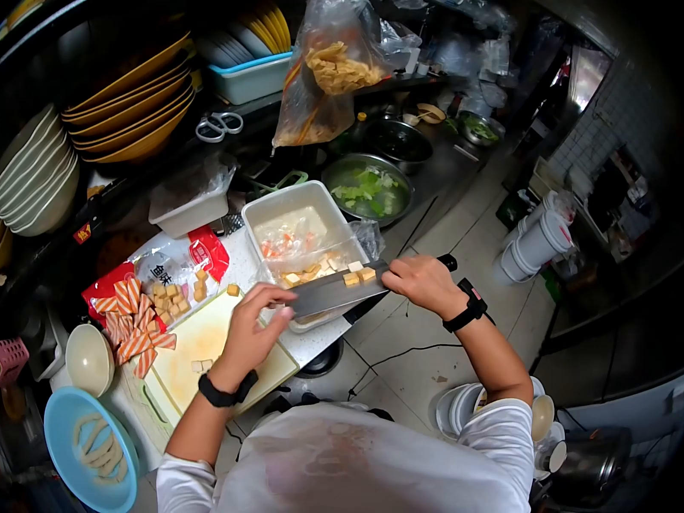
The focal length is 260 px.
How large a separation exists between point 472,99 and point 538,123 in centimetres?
169.1

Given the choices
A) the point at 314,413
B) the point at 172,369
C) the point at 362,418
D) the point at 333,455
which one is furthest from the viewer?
the point at 172,369

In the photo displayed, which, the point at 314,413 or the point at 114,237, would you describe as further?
the point at 114,237

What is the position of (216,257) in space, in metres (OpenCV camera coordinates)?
(-0.331, 0.000, 0.642)

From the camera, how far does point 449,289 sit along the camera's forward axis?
1.255 feet

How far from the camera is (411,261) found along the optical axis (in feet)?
1.301

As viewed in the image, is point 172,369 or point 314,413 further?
point 172,369

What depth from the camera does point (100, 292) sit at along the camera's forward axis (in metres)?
0.441

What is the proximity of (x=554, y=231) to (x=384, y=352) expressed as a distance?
52.69 inches

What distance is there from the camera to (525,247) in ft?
4.974

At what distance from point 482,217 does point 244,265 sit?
2003 mm

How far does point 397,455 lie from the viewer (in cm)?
23.7

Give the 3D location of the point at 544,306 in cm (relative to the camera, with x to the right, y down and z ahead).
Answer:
(170.5, 39.0, 168.5)

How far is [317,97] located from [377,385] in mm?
1324

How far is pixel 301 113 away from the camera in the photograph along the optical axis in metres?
0.505

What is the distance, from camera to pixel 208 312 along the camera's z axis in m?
0.565

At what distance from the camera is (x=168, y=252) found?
0.562m

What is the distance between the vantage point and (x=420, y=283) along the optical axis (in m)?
0.375

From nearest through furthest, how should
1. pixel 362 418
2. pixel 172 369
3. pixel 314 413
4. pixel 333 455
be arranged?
pixel 333 455
pixel 362 418
pixel 314 413
pixel 172 369

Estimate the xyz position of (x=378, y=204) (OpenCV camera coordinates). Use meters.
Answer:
(0.123, -0.171, 0.862)

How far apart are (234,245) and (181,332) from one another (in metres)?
0.278

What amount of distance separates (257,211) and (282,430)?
44.2 centimetres
